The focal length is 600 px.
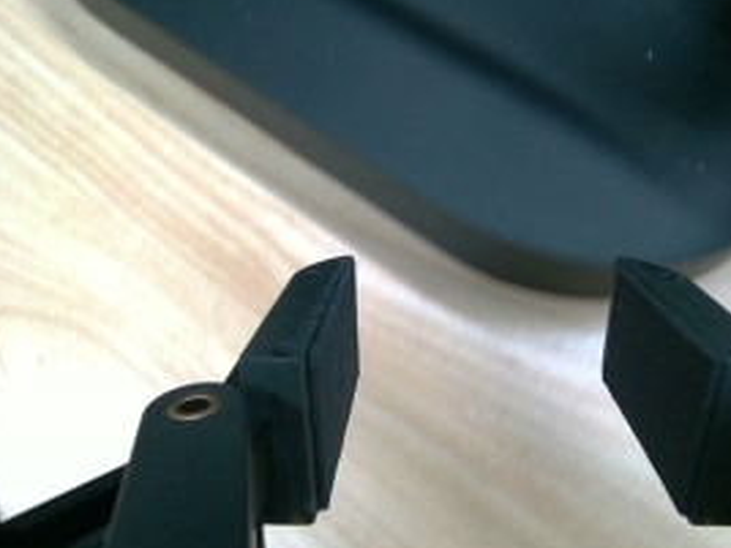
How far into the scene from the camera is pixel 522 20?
0.654ft

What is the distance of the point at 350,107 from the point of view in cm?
19.5

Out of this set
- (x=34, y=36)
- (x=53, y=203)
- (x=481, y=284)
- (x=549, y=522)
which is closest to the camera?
(x=549, y=522)

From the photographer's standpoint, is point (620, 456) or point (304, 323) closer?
point (304, 323)

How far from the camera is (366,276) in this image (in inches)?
6.96

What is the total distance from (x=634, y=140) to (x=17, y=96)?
0.20m

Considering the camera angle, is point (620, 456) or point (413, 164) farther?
point (413, 164)

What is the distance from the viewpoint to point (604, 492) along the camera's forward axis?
0.492 feet

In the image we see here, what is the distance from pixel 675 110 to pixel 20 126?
21.2 centimetres

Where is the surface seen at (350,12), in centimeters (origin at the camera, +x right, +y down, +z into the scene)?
(-0.5, -9.0, 20.6)

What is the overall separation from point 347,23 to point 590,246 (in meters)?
0.11

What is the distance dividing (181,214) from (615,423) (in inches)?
5.58

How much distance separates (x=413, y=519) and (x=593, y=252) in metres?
0.09

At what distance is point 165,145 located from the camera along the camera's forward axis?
7.81 inches

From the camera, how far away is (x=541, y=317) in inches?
6.57

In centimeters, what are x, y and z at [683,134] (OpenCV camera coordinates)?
(10.2, -4.5, 17.9)

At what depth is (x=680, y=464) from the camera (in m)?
0.07

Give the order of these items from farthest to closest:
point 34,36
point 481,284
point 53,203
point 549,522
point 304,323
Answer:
point 34,36
point 53,203
point 481,284
point 549,522
point 304,323

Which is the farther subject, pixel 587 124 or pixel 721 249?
pixel 587 124

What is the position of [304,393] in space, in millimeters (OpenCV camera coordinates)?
(-7, 15, 74)

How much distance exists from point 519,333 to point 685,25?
0.12 meters

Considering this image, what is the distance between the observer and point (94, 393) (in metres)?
0.17

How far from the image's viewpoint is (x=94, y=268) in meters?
0.19
